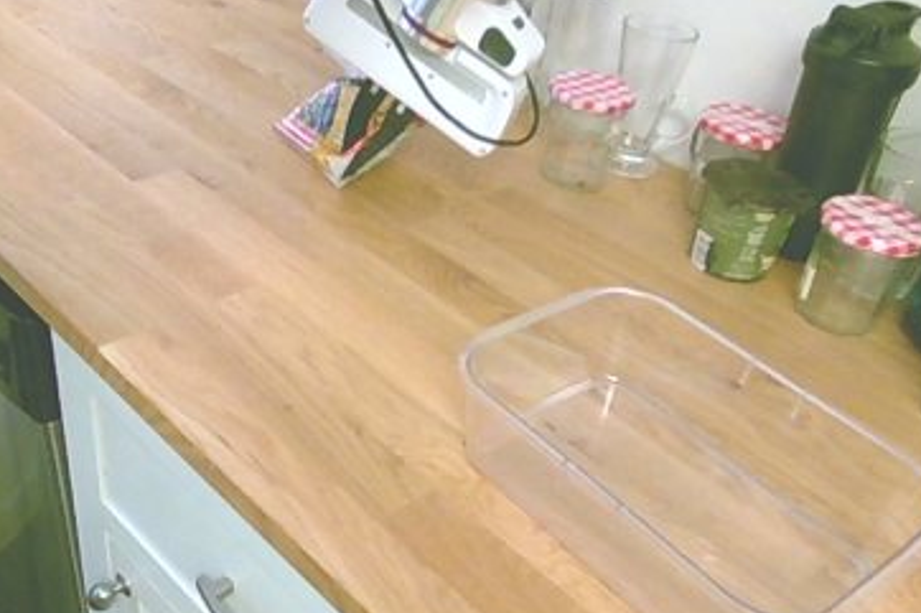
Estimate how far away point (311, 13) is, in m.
0.837
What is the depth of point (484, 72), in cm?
79.1
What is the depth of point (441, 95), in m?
0.824
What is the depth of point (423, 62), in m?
0.818
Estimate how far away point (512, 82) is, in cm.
79.4
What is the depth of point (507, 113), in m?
0.804
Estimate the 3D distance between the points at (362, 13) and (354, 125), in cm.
9.8
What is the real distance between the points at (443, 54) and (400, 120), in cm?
7.3
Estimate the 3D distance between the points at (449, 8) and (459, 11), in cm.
0.8
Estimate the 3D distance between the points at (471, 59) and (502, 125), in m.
0.059
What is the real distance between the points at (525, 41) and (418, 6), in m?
0.091
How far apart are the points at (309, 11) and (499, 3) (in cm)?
16.9
